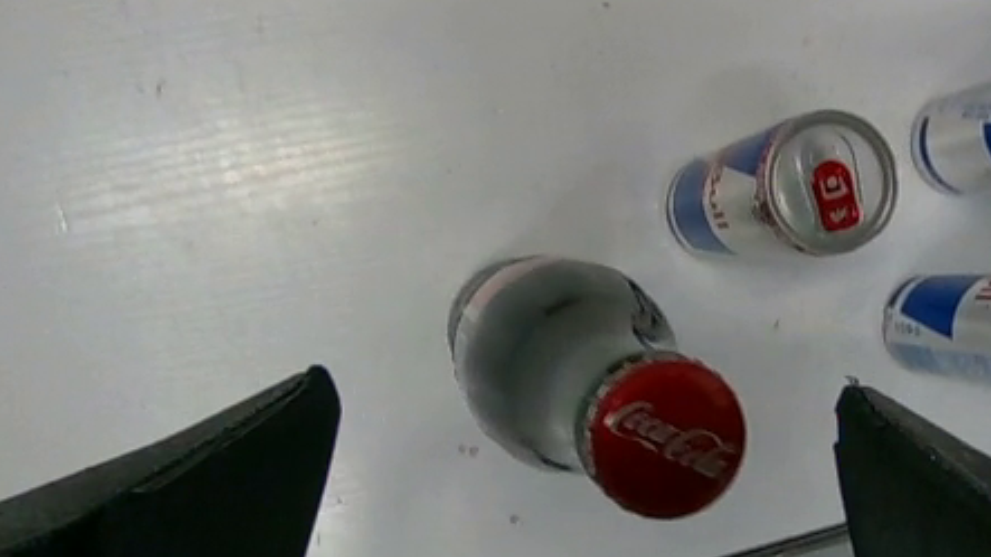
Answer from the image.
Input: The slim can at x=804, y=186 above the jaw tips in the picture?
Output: Yes.
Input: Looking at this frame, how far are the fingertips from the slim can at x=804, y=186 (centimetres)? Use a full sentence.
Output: Distance from the claw tips to the slim can at x=804, y=186 is estimated at 18.2 cm.
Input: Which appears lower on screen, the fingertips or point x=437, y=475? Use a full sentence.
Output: In the picture, point x=437, y=475 appears lower than the fingertips.
